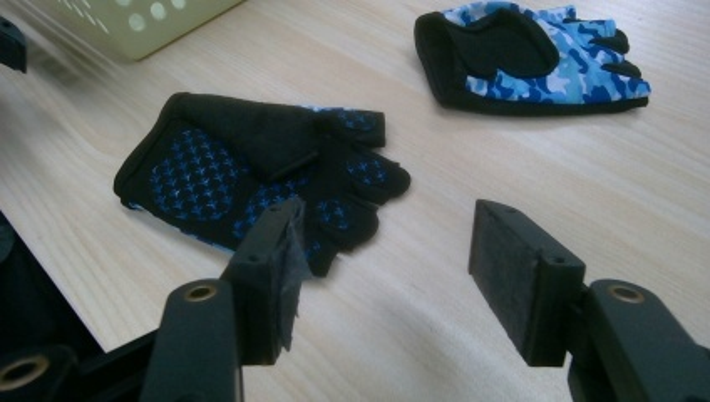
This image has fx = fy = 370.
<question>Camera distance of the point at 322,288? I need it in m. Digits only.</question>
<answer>0.148</answer>
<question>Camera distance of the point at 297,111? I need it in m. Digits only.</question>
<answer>0.183</answer>
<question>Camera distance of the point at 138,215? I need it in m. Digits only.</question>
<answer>0.170</answer>
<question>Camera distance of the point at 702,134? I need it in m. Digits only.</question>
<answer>0.189</answer>
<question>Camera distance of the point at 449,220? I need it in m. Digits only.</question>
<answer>0.164</answer>
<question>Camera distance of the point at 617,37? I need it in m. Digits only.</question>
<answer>0.215</answer>
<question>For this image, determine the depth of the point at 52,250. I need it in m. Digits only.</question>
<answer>0.161</answer>
